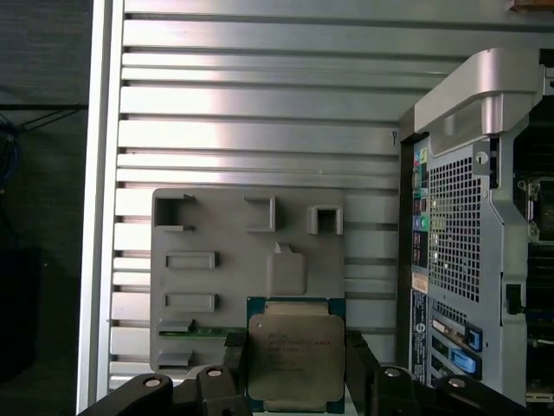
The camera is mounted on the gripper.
(1) depth from camera for the cpu near column 296, row 356
Reply in plain English.
Solution: Somewhere near 15 centimetres.
(2) Between the slatted table near column 260, row 113 and the point at column 71, row 352, what's closest to the camera? Reply in plain English.
Solution: The slatted table near column 260, row 113 sits closer.
(3) How far back from the lens is the point at column 525, row 288? Reply in plain English.
Solution: Somewhere near 22 centimetres.
(4) how far the point at column 209, row 243 from the point at column 71, row 352
Reply in plain English.
Solution: Looks like 115 centimetres.
